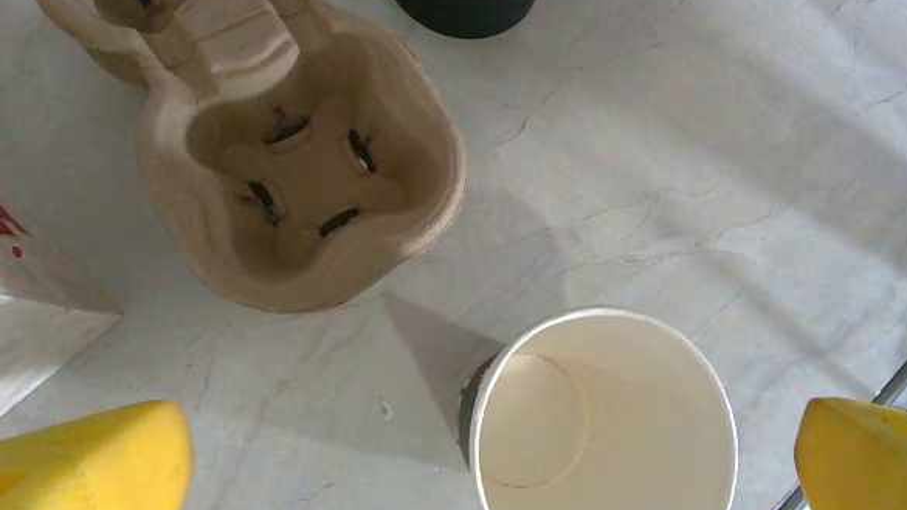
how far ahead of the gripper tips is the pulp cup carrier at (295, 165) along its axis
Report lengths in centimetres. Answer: Approximately 17.9 cm.
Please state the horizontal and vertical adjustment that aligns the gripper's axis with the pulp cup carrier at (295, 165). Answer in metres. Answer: Move the gripper 0.084 m to the left and 0.028 m down.
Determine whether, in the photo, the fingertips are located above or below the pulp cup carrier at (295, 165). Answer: The fingertips appear below the pulp cup carrier at (295, 165) in the photo.
